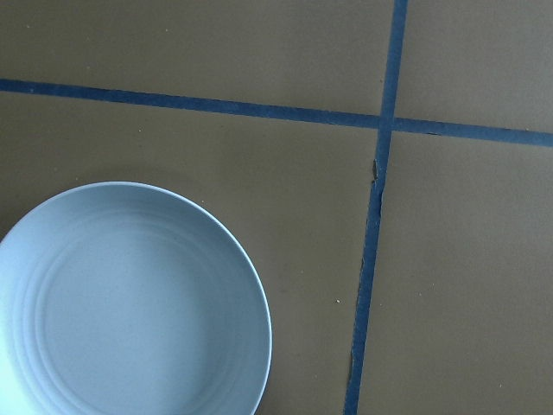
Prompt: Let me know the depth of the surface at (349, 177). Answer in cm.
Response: About 31.1 cm

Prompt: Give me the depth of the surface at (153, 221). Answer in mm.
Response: About 309 mm

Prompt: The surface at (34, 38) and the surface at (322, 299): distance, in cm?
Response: About 31.6 cm

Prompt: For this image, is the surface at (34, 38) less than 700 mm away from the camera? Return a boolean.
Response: True

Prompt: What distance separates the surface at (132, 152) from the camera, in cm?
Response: About 32.1 cm

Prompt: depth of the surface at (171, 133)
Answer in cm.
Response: About 31.9 cm

